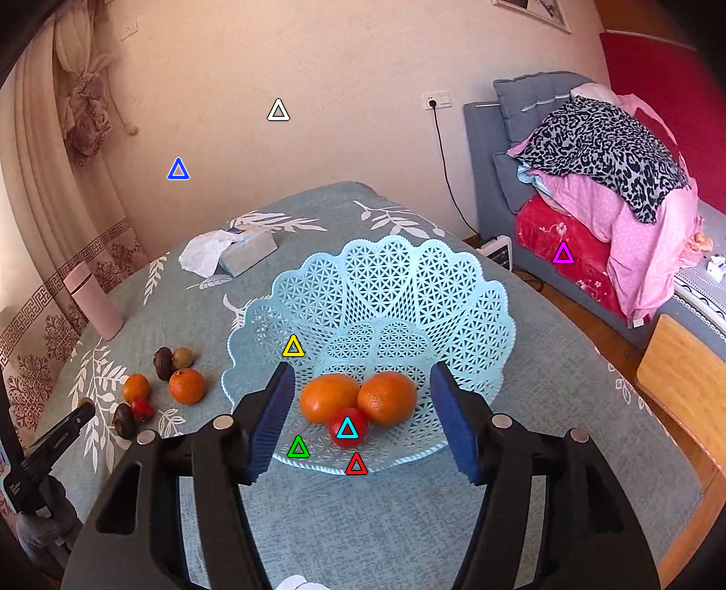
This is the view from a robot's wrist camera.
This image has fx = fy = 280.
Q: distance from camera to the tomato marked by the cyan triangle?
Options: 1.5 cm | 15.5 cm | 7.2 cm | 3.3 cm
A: 15.5 cm
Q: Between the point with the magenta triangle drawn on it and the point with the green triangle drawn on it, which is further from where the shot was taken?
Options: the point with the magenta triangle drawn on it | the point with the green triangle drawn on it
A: the point with the magenta triangle drawn on it
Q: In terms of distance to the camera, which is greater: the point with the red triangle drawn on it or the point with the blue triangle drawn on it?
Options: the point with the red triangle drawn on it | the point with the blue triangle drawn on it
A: the point with the blue triangle drawn on it
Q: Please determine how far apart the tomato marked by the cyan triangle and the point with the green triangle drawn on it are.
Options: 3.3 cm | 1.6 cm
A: 3.3 cm
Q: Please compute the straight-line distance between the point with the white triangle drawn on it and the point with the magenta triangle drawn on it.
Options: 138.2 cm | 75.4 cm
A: 138.2 cm
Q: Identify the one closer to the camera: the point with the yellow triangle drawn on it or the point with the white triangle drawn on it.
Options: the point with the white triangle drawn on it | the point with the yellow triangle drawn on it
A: the point with the yellow triangle drawn on it
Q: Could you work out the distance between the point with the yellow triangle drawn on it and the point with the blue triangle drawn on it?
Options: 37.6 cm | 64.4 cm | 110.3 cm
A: 110.3 cm
